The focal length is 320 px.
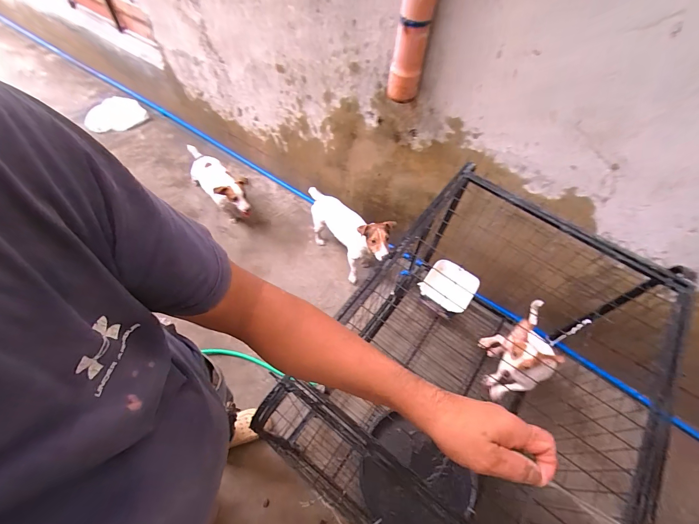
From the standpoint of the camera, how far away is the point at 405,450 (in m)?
1.119

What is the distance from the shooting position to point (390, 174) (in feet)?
4.489

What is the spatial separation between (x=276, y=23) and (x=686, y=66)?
3.726 ft

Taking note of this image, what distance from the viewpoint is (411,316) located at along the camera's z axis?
1518 millimetres

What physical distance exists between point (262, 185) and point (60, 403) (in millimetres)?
1761

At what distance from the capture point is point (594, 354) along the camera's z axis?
1342 mm

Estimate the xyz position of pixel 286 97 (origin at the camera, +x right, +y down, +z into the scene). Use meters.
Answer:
(-0.266, -0.698, 1.375)

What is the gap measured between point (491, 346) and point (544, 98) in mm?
902

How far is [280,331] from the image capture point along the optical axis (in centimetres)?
36.7

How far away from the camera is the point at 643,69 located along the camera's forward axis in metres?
0.712

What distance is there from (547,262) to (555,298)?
0.202 metres

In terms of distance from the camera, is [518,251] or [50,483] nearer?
[50,483]

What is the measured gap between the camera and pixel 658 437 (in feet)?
1.980

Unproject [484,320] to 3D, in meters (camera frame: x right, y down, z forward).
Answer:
(0.610, 0.263, 1.468)

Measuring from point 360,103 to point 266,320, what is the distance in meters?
1.066

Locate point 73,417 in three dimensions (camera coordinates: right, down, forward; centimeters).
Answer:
(-18.0, 10.1, 21.1)

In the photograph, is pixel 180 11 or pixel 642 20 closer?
pixel 642 20

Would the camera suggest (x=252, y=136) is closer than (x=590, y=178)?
No

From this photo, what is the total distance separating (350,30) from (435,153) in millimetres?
475

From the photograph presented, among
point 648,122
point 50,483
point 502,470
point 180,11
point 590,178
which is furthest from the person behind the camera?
point 180,11

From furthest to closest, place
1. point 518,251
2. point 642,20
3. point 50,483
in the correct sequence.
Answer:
1. point 518,251
2. point 642,20
3. point 50,483

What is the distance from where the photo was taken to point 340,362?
361 mm

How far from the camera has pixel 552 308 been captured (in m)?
1.263
